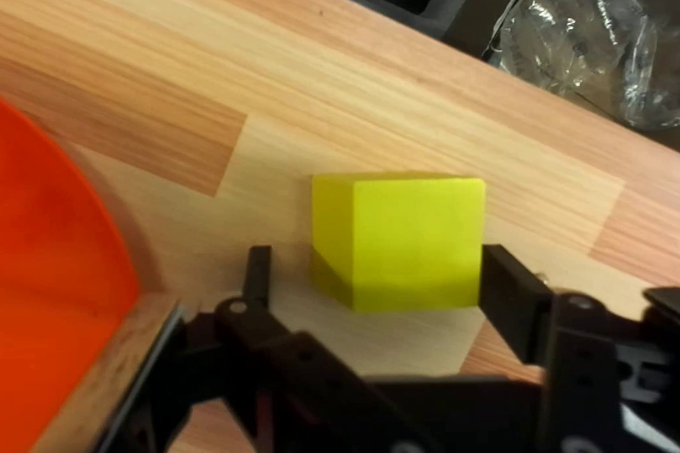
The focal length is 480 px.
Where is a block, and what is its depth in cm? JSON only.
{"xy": [399, 221], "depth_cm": 14.6}
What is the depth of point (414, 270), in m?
0.149
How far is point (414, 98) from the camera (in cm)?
17.7
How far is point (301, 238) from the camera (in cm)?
18.2
